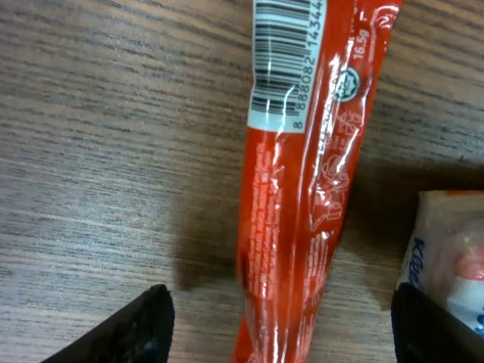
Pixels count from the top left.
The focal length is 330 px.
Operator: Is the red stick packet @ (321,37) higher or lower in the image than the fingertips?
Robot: higher
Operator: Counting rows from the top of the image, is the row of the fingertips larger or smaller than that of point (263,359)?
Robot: smaller
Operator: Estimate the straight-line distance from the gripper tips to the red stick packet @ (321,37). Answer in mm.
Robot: 70 millimetres
